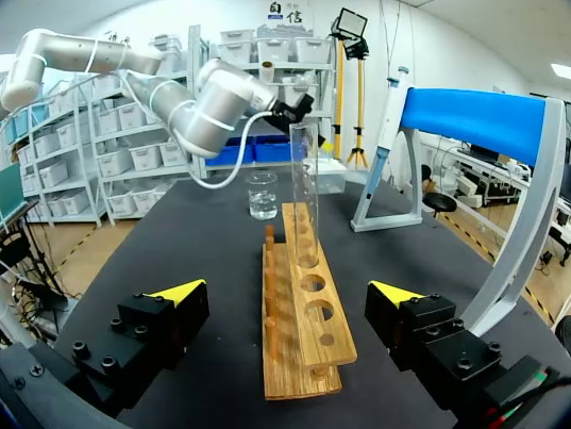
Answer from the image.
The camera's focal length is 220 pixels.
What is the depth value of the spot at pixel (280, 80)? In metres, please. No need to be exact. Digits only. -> 1.63
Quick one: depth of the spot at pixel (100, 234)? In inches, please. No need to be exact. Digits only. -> 69
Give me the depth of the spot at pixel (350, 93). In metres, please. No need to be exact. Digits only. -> 2.09
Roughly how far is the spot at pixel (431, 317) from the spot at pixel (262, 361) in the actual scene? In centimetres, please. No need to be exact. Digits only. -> 19
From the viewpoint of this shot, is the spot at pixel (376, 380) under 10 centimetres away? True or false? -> false
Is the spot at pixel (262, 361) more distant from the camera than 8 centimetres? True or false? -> true
